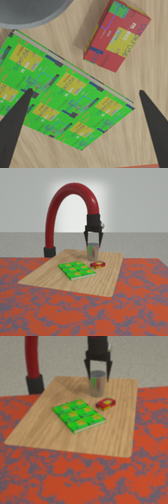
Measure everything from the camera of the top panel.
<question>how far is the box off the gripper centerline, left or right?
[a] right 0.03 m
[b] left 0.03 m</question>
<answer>a</answer>
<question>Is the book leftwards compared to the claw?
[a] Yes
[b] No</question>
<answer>a</answer>
